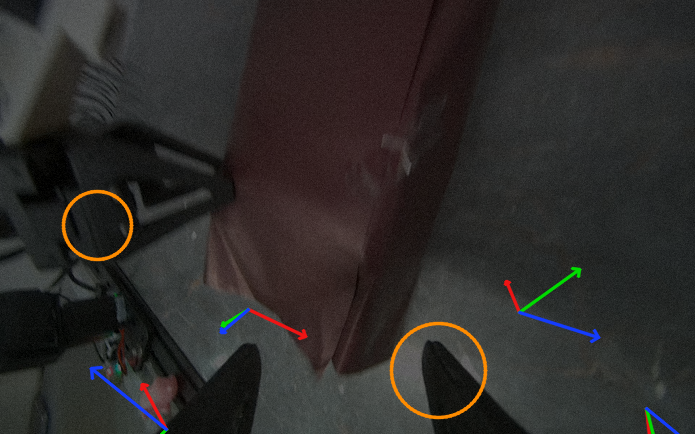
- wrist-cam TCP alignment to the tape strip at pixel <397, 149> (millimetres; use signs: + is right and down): (+25, -64)
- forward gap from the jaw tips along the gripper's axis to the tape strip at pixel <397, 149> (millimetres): 50
